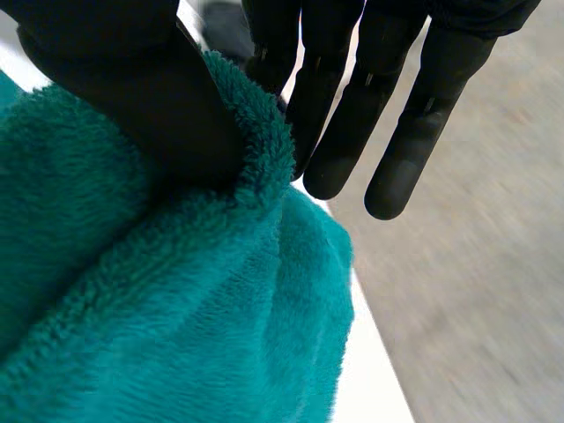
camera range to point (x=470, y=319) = 58.3 cm
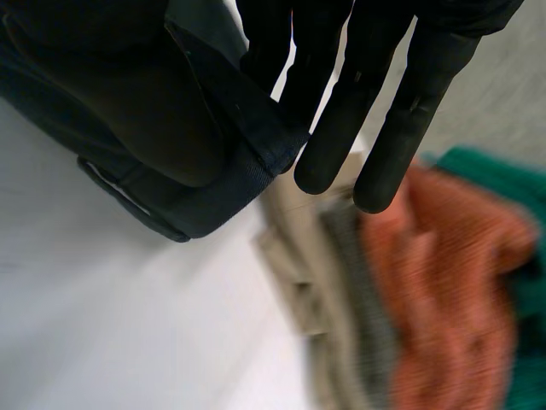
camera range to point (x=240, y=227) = 26.8 cm
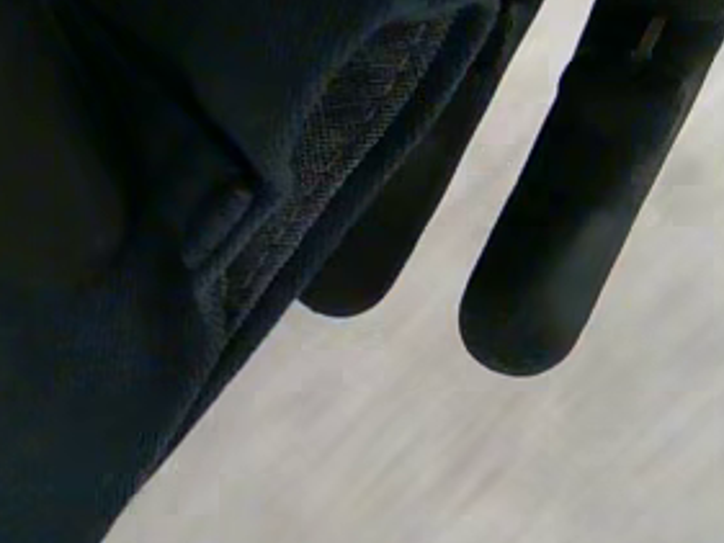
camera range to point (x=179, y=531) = 52.0 cm
